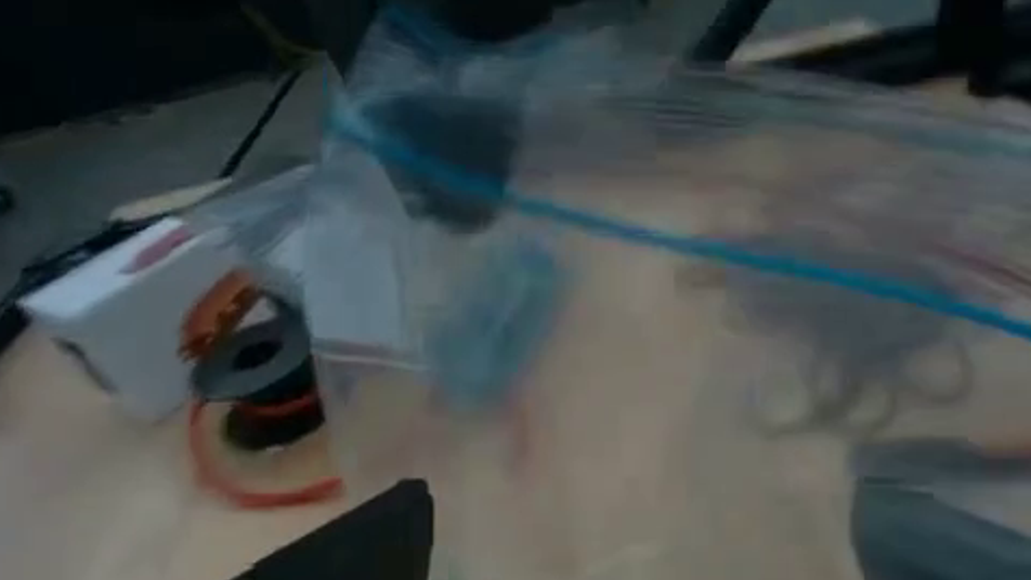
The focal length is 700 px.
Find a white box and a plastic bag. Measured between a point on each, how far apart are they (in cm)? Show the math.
White box: at (107, 312), depth ≈ 34.5 cm
Plastic bag: at (724, 284), depth ≈ 36.9 cm
Difference across the image ≈ 31.1 cm
Depth difference = 36.9 - 34.5 = 2.4 cm
Straight-line distance = √(difference across the image² + depth difference²) = √(31.1² + 2.4²) = 31.2 cm
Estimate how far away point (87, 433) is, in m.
0.388
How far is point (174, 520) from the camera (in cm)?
31.7
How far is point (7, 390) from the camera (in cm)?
44.5
